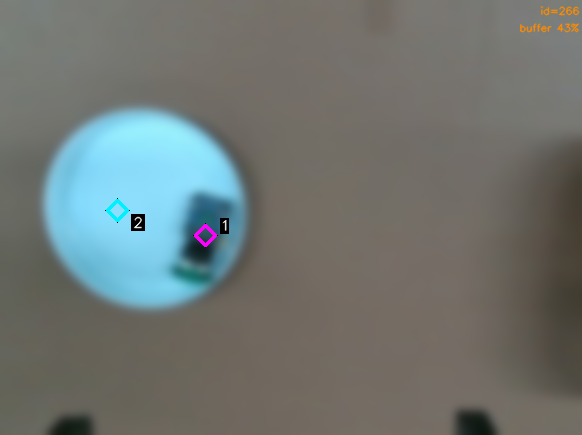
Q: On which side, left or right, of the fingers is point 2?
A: left
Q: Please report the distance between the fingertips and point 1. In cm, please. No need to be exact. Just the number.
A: 39
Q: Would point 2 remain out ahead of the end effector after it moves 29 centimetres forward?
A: Yes.
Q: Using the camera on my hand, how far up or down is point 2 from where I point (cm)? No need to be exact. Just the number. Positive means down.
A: -1
